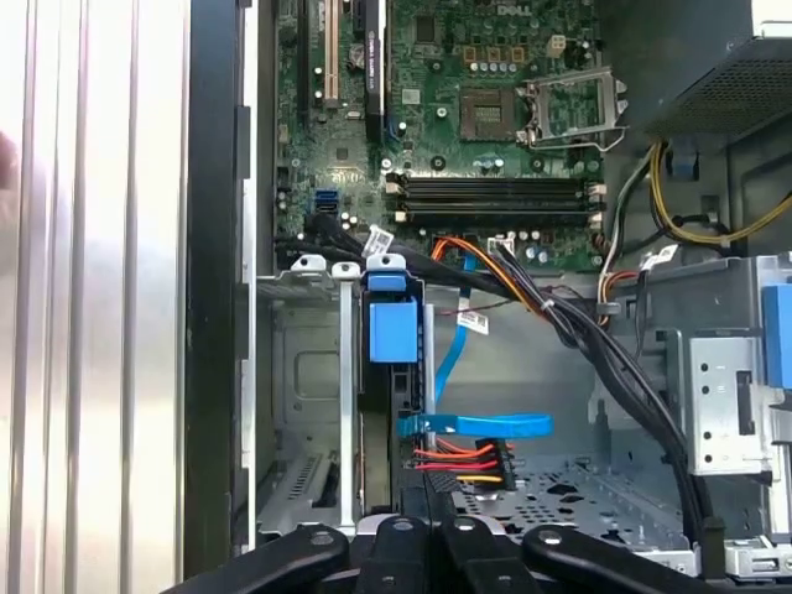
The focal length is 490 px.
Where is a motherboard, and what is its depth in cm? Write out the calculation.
Location: (433, 118)
Opposite edges: (279, 133), (590, 135)
Apparent span = sqrt((590 - 279)^2 + (135 - 133)^2) = 311 px
Actual span ≈ 23.0 cm
Depth = focal length * actual span / apparent span = 490 * 23.0 / 311 = 36.2 cm
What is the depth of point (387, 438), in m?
0.219
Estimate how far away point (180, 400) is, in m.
0.364
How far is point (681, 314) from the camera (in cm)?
27.7
